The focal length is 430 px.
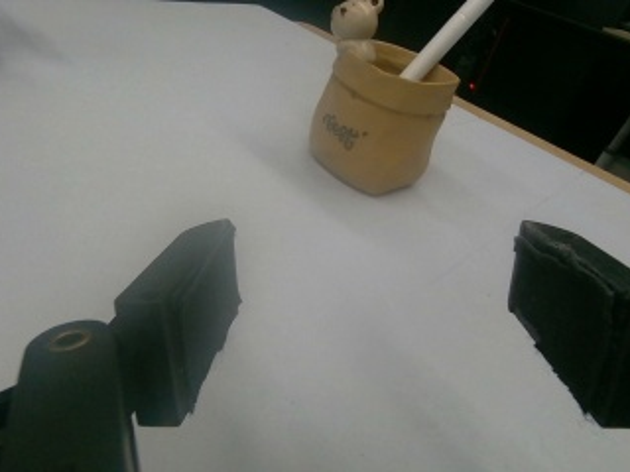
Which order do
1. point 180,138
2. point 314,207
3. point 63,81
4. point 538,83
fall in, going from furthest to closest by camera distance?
point 538,83
point 63,81
point 180,138
point 314,207

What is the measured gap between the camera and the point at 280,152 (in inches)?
11.75

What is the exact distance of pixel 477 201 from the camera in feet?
0.991

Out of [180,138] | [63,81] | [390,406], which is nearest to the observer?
[390,406]

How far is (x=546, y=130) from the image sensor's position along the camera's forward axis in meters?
1.570

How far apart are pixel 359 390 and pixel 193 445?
61 millimetres

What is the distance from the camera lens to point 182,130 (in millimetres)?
294

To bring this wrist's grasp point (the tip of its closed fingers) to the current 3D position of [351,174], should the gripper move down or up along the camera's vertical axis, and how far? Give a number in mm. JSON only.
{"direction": "up", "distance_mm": 48}

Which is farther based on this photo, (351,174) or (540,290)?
(351,174)

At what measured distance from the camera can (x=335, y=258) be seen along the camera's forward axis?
0.722ft

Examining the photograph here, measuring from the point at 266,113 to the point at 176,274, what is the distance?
11.31 inches

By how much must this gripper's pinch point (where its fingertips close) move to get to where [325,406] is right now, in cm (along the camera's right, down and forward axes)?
(-1.1, 5.3, 4.3)

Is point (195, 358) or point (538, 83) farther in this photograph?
point (538, 83)

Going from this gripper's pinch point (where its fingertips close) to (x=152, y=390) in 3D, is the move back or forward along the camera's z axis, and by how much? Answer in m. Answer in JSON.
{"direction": "back", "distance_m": 0.039}

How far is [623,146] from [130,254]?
5.537 feet

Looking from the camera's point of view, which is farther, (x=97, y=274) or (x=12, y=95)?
(x=12, y=95)

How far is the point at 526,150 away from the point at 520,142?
17mm

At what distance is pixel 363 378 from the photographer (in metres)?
0.166

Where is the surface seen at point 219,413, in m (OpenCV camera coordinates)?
(-0.032, 0.060, 0.145)

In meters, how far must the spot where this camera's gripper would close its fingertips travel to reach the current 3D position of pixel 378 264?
0.114

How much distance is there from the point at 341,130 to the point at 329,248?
0.083 m

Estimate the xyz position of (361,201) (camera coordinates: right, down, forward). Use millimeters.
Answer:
(30, -22, 269)

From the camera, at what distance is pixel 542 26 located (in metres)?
0.987

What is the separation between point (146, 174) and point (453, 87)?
0.183 meters

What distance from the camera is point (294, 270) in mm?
207

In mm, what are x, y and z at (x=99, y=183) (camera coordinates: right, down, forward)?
(-113, -27, 230)

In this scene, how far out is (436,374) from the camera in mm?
175
